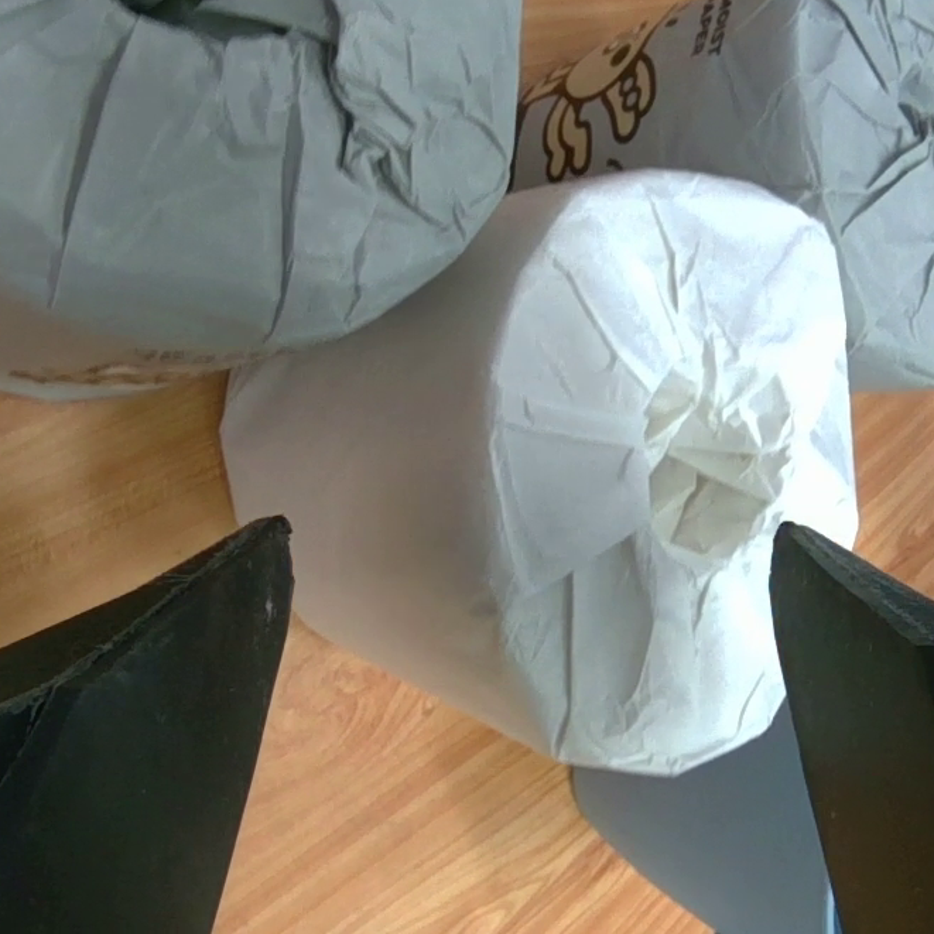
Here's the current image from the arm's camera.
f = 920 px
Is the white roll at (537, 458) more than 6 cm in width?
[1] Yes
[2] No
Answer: [1]
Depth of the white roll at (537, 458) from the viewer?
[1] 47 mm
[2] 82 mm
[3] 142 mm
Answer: [3]
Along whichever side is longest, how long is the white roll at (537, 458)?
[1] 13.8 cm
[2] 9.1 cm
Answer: [1]
